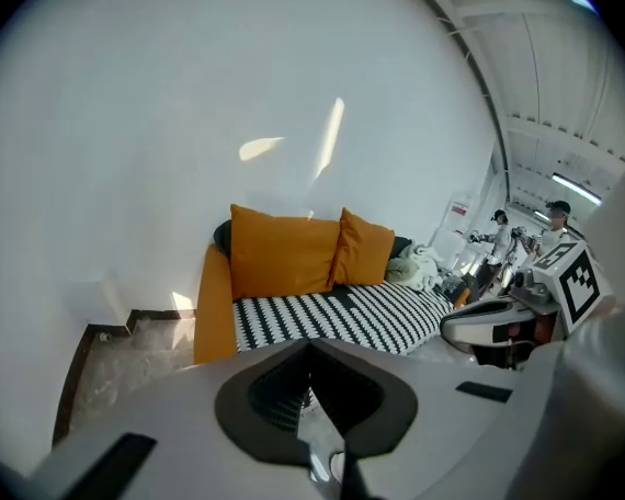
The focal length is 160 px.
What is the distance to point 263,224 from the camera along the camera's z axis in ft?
1.856

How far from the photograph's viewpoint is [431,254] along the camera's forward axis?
1.048 meters

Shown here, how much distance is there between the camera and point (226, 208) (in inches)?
24.29

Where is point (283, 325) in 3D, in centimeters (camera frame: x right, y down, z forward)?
(-11.0, 28.7, 58.9)

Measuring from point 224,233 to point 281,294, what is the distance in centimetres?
35.1

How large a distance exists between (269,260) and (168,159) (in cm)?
52.4

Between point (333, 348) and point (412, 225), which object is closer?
point (333, 348)

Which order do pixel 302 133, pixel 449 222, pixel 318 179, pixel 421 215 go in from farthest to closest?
pixel 449 222 → pixel 421 215 → pixel 318 179 → pixel 302 133

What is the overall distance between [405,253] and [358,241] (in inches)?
22.45

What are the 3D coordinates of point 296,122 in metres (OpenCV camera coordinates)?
(-0.057, -0.496, 0.553)

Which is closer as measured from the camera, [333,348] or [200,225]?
[333,348]

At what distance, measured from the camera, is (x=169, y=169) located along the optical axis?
0.441 meters

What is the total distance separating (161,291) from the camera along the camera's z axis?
2.084 ft

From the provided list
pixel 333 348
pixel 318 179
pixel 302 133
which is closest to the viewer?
pixel 333 348

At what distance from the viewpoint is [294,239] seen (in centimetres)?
62.0

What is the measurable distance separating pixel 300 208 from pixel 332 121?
409mm

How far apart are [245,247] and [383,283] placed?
2.815 feet

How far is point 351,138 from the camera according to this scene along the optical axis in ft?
2.198

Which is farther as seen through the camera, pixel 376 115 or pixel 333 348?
pixel 376 115

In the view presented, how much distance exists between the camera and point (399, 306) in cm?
84.3

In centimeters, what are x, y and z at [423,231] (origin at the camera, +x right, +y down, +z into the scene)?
(98.5, -16.7, 131.8)

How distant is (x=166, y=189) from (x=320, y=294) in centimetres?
79.6

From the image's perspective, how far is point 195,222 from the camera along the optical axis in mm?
583
